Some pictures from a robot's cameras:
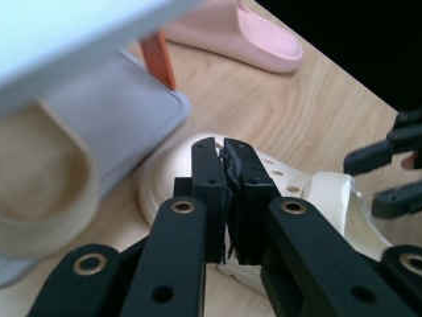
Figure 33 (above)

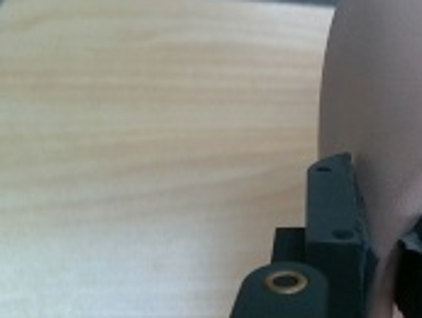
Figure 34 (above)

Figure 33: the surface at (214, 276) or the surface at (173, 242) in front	the surface at (173, 242)
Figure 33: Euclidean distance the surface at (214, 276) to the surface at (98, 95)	20 centimetres
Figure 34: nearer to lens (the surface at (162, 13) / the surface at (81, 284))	the surface at (81, 284)
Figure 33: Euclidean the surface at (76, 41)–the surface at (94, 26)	1 centimetre
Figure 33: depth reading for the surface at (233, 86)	37 centimetres
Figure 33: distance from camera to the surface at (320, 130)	39 centimetres
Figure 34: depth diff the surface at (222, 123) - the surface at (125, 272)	4 centimetres
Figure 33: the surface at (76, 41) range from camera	9 centimetres
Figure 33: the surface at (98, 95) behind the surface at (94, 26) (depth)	18 centimetres
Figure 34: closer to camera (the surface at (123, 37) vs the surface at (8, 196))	the surface at (8, 196)
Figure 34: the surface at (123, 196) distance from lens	28 centimetres
